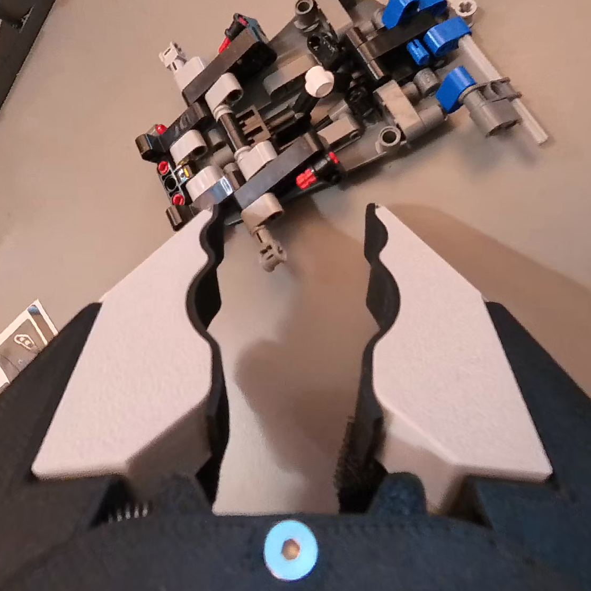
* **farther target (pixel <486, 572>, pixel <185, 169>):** Pixel <185, 169>
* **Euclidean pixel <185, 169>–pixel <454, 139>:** 10.2 cm
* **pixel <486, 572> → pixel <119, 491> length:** 4.9 cm
